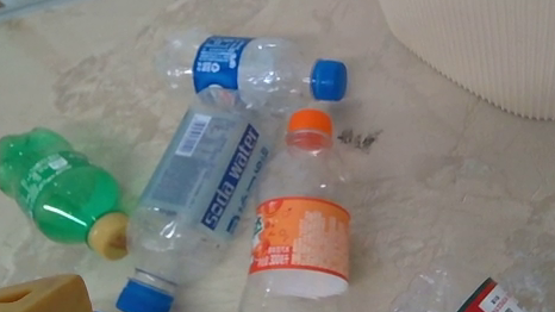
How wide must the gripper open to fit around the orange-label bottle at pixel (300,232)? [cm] approx. 5.3 cm
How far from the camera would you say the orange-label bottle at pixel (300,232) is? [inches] approx. 10.0 in
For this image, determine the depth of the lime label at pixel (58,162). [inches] approx. 13.7 in
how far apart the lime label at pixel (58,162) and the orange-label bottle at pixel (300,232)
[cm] approx. 21.0 cm
